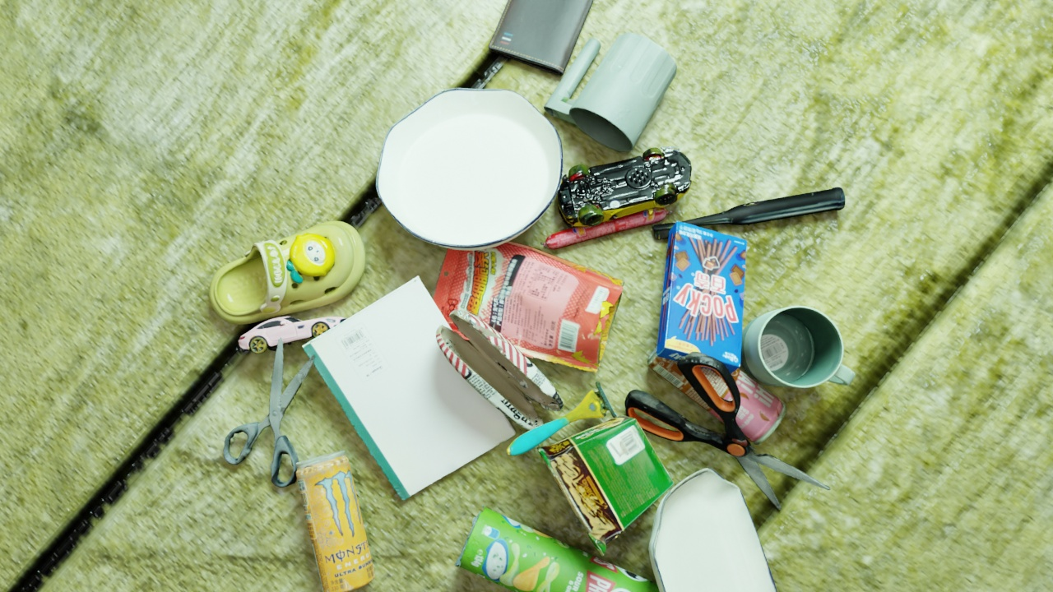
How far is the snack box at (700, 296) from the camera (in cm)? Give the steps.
Edge pixels: (690, 223), (674, 360)
Real size across the view ≈ 14.9 cm
Apparent size = √((690 - 674)² + (360 - 223)²) = 138 px
Focal length ≈ 750 px
Distance = focal length · real size / apparent size = 750 · 14.9 / 138 = 81.0 cm
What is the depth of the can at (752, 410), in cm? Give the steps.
Edge pixels: (652, 353), (767, 438)
Real size across the view ≈ 15.6 cm
Apparent size = √((767 - 652)² + (438 - 353)²) = 143 px
Distance = focal length · real size / apparent size = 750 · 15.6 / 143 = 81.8 cm
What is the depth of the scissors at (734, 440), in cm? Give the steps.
Edge pixels: (627, 395), (829, 488)
Real size across the view ≈ 23.7 cm
Apparent size = √((829 - 627)² + (488 - 395)²) = 222 px
Distance = focal length · real size / apparent size = 750 · 23.7 / 222 = 80.1 cm
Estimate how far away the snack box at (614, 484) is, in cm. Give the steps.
Edge pixels: (542, 446), (604, 551)
Real size across the view ≈ 12.8 cm
Apparent size = √((604 - 542)² + (551 - 446)²) = 122 px
Distance = focal length · real size / apparent size = 750 · 12.8 / 122 = 78.7 cm
